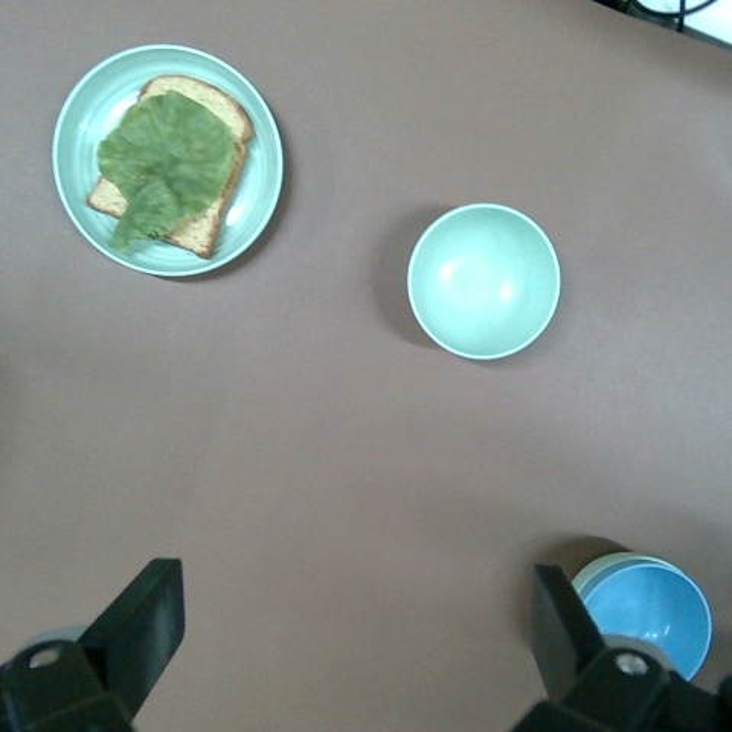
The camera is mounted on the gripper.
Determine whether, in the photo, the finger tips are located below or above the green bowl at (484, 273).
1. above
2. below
2

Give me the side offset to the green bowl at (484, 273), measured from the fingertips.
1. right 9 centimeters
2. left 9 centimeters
1

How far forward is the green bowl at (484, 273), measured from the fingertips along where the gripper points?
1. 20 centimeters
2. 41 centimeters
2

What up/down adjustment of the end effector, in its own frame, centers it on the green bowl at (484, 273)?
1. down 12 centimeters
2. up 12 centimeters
2

